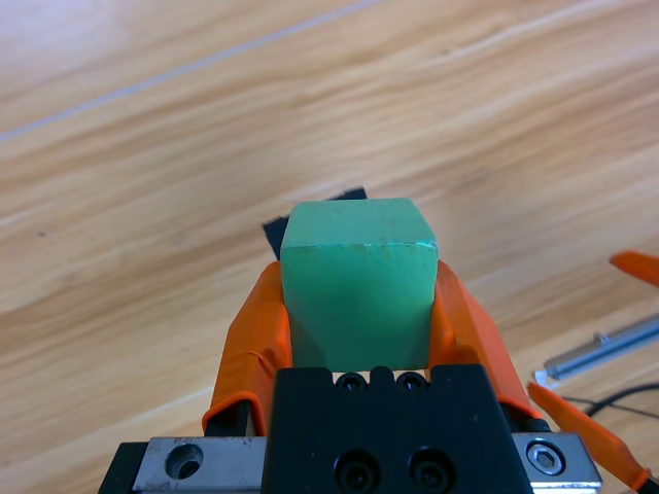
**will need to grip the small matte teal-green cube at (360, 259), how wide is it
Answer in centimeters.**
4.2 centimeters

